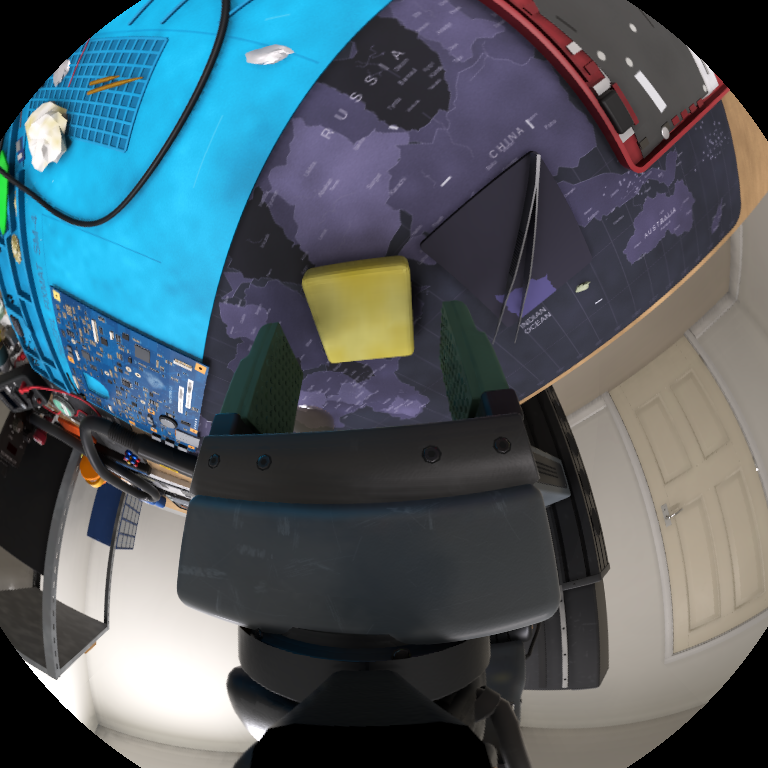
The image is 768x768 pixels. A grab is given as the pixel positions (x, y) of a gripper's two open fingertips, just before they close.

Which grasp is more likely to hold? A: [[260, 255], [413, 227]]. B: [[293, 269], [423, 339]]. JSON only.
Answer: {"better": "B", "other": "misses"}

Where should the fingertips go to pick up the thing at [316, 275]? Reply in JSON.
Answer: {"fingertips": [[300, 317], [430, 301]]}

